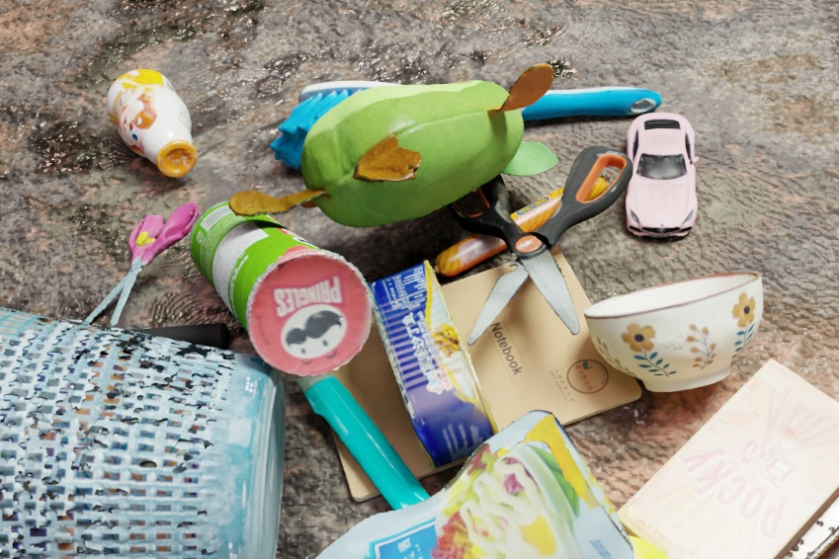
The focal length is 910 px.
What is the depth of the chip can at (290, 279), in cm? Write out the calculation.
Edge pixels: (189, 236), (368, 335)
Actual span across the line of sight ≈ 13.5 cm
Apparent span = sqrt((368 - 189)^2 + (335 - 236)^2) = 205 px
Distance from the camera = focal length * actual span / apparent span = 910 * 13.5 / 205 = 59.9 cm
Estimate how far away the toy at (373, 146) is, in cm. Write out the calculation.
Edge pixels: (229, 202), (555, 158)
Actual span across the line of sight ≈ 22.5 cm
Apparent span = sqrt((555 - 229)^2 + (202 - 158)^2) = 329 px
Distance from the camera = focal length * actual span / apparent span = 910 * 22.5 / 329 = 62.2 cm
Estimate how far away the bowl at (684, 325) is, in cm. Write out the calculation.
Edge pixels: (591, 341), (763, 310)
Actual span across the line of sight ≈ 11.4 cm
Apparent span = sqrt((763 - 591)^2 + (341 - 310)^2) = 175 px
Distance from the camera = focal length * actual span / apparent span = 910 * 11.4 / 175 = 59.3 cm
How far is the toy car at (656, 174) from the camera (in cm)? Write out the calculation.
Edge pixels: (661, 112), (661, 237)
Actual span across the line of sight ≈ 9.8 cm
Apparent span = 237 - 112 = 125 px
Distance from the camera = focal length * actual span / apparent span = 910 * 9.8 / 125 = 71.3 cm
